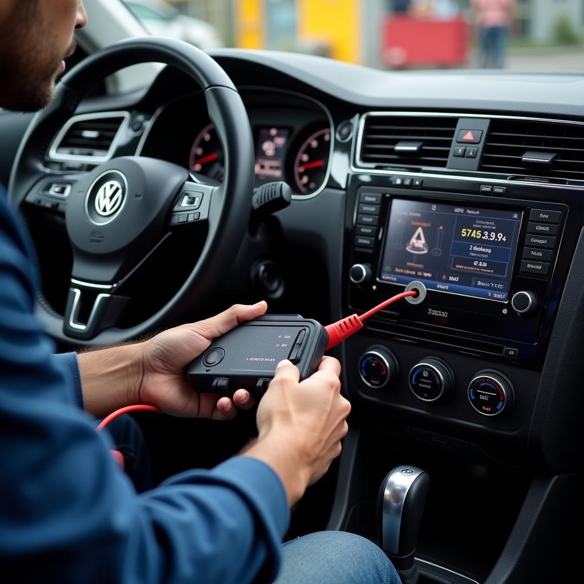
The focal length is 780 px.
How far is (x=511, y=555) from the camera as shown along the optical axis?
1.60 m

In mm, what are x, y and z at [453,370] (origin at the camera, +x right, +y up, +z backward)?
(344, -167, -1664)

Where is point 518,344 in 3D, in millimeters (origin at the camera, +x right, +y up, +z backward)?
(449, -103, -1548)

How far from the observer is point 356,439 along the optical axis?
192cm

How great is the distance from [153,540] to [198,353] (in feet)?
2.00

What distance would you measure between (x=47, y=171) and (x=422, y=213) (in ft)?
3.21

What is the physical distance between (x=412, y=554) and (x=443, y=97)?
956mm

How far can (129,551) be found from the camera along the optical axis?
692mm

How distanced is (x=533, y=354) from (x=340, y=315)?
48cm

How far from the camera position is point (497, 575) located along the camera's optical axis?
159 centimetres

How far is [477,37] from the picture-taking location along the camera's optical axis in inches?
406

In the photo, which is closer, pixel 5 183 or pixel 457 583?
pixel 457 583

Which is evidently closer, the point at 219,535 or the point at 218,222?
the point at 219,535

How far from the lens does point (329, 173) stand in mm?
1857

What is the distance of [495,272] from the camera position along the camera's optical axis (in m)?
1.55

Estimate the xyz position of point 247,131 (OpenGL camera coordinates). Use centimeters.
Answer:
(-9, 31, -152)

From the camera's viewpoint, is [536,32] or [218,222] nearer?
[218,222]

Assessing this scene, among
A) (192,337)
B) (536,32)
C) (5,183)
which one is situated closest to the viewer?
(192,337)

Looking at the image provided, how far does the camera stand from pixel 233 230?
1.49 metres

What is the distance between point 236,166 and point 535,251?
1.96 feet

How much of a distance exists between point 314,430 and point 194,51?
94 centimetres

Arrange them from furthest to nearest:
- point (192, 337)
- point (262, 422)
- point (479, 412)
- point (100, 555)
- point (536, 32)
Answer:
point (536, 32), point (479, 412), point (192, 337), point (262, 422), point (100, 555)

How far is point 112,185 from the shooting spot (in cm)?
169
